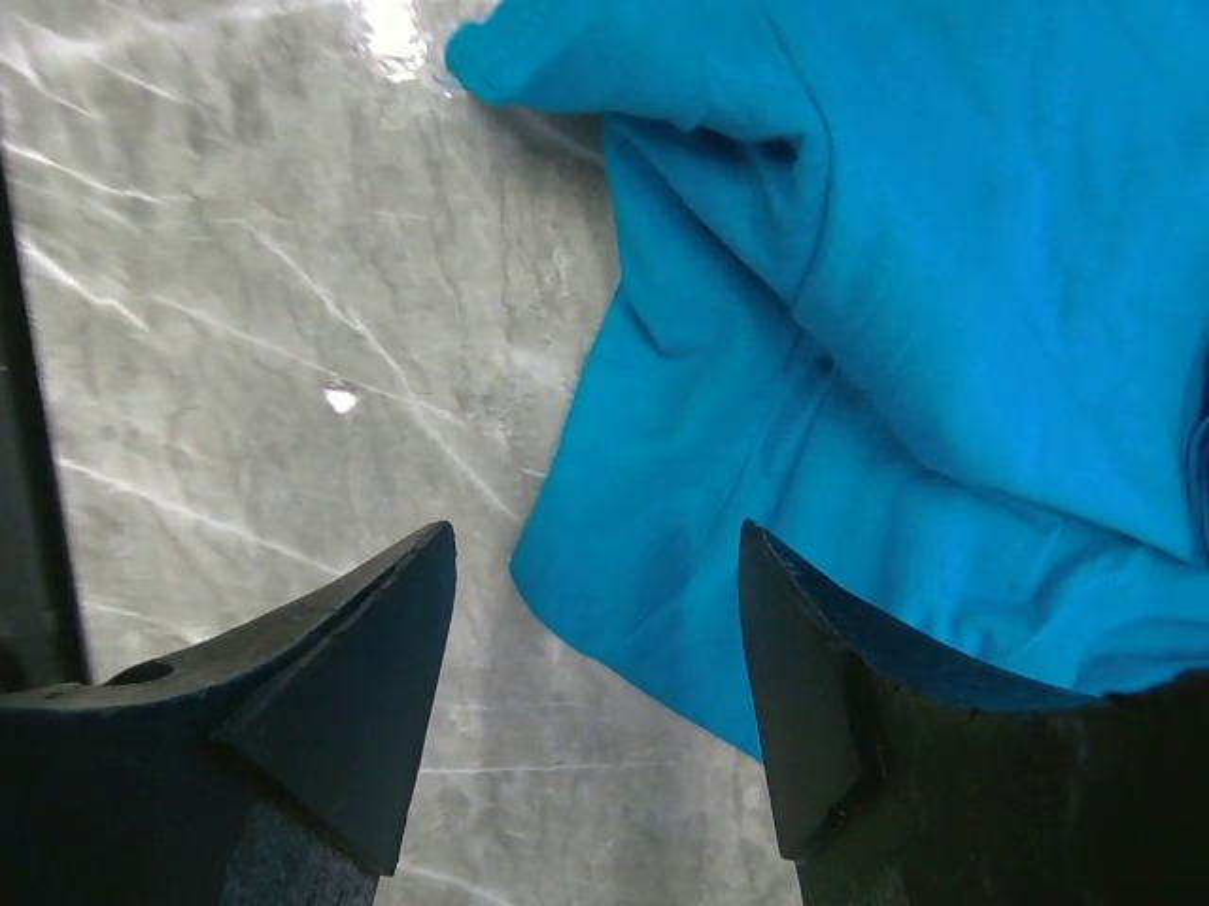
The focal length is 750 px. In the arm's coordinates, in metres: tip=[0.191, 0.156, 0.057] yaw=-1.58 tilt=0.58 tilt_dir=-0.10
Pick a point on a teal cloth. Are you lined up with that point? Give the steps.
Teal cloth: at (903, 331)
Going straight down, the gripper lands at: (590, 471)
Error right in the image ≈ 0.069 m
Error up in the image ≈ 0.038 m
Image right, in the arm's axes = (cos(yaw), sin(yaw)) = (cos(-1.58), sin(-1.58)) = (-0.009, -1.000)
Image up, in the arm's axes = (-sin(yaw), cos(yaw)) = (1.000, -0.009)
Move = error right × image right + error up × image up = 0.069 × (-0.009, -1.000) + 0.038 × (1.000, -0.009) = (0.037, -0.069) m
New position = tip + move = (0.191, 0.156) + (0.037, -0.069) = (0.228, 0.087) m
Length of the move = √(0.037² + (-0.069)²) = 0.078 m
Lined up (within 0.02 m)? 0.078 ≥ 0.02, so no
